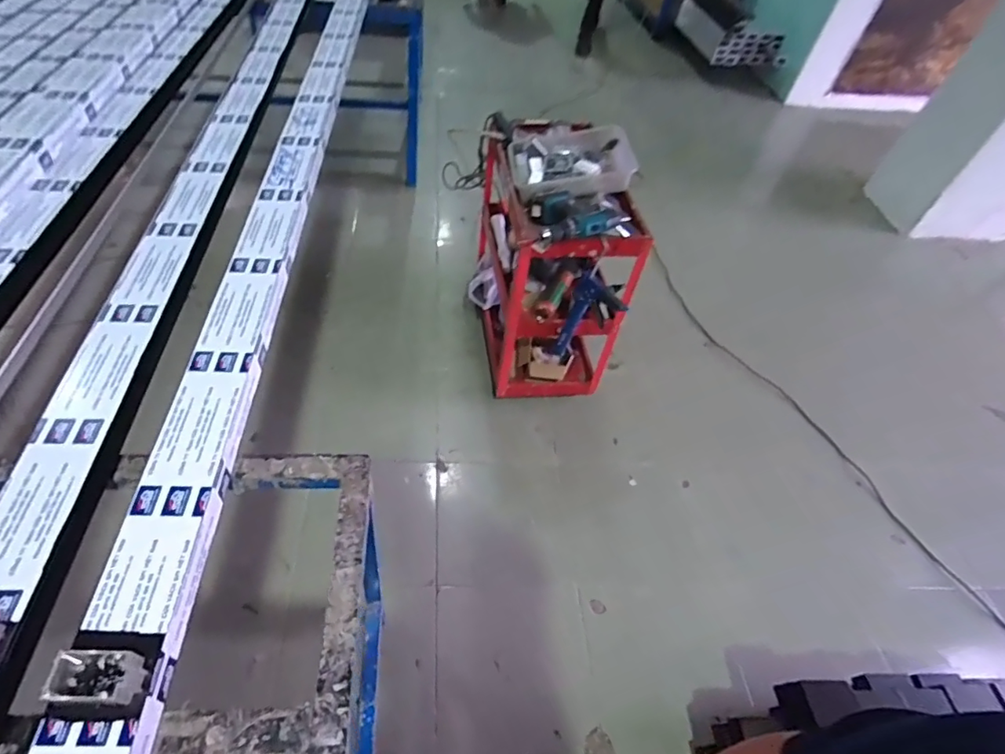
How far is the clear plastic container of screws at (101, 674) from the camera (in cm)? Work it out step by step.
Opposite edges: (46, 680), (147, 682)
Actual size ≈ 10.6 cm
Size in the image = √((147 − 46)² + (682 − 680)²) = 101 px
Focal length ≈ 520 px
Depth = focal length × actual size / size in the image = 520 × 10.6 / 101 = 54.6 cm
